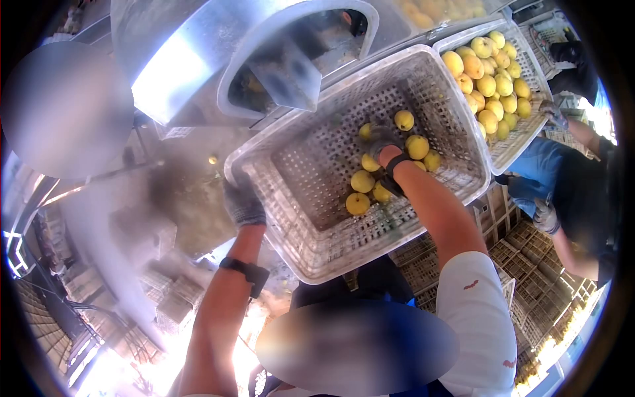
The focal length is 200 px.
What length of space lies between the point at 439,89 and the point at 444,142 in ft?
0.639

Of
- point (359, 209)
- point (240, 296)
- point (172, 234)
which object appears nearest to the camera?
point (240, 296)

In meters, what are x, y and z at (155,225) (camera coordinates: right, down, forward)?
(-1.704, 0.311, 1.721)

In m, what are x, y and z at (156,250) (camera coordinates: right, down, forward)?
(-1.765, 0.615, 1.762)

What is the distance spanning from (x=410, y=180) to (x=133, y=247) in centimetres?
281.9

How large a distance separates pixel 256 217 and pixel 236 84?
10.00 inches

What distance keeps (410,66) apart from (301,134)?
0.404m

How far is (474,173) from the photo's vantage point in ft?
1.302

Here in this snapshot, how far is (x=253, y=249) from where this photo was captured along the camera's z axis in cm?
37.0

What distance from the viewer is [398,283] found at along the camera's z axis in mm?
591

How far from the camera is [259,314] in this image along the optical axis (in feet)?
5.958

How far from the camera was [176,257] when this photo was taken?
1844mm

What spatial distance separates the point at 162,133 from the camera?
49.43 inches

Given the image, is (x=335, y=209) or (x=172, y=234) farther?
(x=172, y=234)

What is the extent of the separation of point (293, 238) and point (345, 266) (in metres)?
0.156

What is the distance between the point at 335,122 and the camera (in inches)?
24.05

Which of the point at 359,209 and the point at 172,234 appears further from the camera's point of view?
the point at 172,234

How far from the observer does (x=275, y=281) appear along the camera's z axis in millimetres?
1758

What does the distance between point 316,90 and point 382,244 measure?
35.0cm

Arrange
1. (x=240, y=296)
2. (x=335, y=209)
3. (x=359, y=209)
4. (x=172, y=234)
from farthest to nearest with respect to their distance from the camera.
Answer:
(x=172, y=234) → (x=335, y=209) → (x=359, y=209) → (x=240, y=296)

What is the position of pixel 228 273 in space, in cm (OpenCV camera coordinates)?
(-14.1, 13.2, 30.8)

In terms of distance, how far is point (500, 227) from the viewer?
1.313 metres
